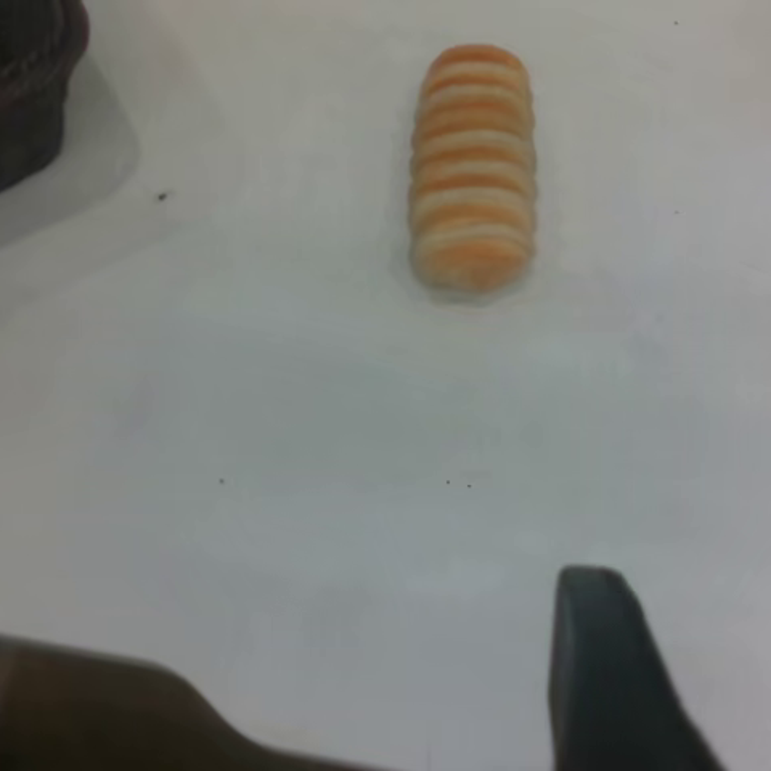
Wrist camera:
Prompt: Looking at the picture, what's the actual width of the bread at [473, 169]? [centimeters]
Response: 6.3 cm wide.

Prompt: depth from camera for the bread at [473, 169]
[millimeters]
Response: Looks like 478 mm.

